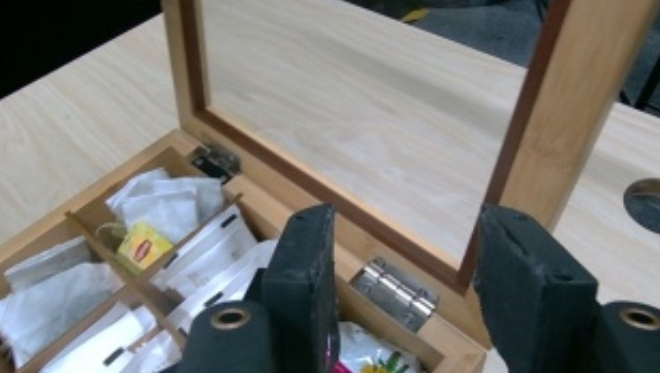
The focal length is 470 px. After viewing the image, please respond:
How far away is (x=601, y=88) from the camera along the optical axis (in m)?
0.118

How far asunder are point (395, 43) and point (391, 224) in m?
0.302

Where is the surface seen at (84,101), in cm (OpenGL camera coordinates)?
(-23.7, 8.2, -47.6)

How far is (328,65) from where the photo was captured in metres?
0.455

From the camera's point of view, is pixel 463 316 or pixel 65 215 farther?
pixel 65 215

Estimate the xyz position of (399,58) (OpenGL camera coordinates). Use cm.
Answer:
(6.7, 12.1, -44.5)

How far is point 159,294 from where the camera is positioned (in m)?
0.240

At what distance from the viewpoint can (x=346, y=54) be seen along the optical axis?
0.463 metres

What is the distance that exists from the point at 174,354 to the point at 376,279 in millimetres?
99

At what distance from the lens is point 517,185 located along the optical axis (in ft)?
0.478

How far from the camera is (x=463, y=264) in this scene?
177 mm

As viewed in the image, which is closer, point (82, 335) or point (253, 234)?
point (82, 335)

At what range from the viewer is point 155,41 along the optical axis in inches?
20.96

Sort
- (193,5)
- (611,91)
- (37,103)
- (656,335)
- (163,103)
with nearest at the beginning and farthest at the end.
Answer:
(656,335) < (611,91) < (193,5) < (163,103) < (37,103)

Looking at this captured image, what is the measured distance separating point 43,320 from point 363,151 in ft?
0.770

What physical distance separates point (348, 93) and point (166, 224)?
217 mm

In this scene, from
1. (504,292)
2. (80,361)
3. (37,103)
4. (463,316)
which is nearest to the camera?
(504,292)

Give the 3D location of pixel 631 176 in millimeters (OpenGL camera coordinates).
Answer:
(215, 7, -315)

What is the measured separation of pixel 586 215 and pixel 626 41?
22.2cm

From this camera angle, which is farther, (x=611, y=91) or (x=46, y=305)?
(x=46, y=305)

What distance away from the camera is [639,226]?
0.288m

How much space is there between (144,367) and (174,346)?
0.015m

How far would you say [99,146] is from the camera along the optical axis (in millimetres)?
425
